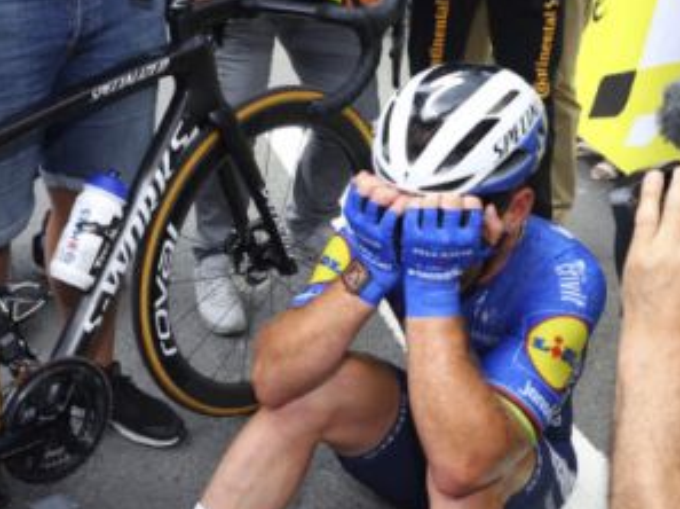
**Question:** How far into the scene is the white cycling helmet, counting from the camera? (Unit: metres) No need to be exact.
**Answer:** 1.3 metres

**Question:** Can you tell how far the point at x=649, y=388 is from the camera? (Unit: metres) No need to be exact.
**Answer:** 0.9 metres

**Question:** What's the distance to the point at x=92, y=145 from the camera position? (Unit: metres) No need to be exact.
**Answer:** 1.7 metres

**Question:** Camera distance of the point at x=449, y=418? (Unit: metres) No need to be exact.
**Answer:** 1.2 metres

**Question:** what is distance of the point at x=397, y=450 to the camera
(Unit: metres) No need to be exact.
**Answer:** 1.5 metres

